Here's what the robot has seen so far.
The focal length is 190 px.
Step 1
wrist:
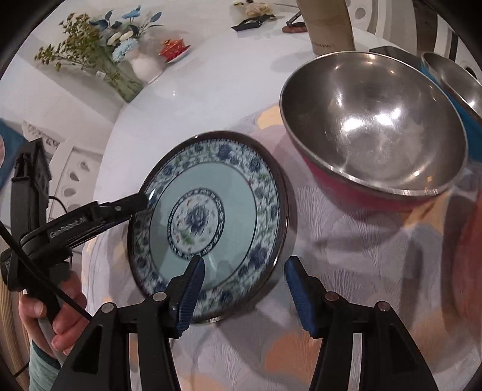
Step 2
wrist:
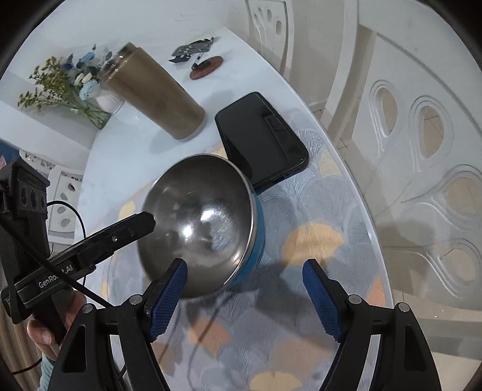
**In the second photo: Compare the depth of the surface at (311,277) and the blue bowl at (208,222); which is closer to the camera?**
The surface at (311,277)

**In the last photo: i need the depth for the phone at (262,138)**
About 19.7 centimeters

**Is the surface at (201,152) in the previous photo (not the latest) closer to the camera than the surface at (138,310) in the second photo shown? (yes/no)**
No

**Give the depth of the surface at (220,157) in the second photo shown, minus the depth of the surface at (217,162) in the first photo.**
-2.3 centimeters

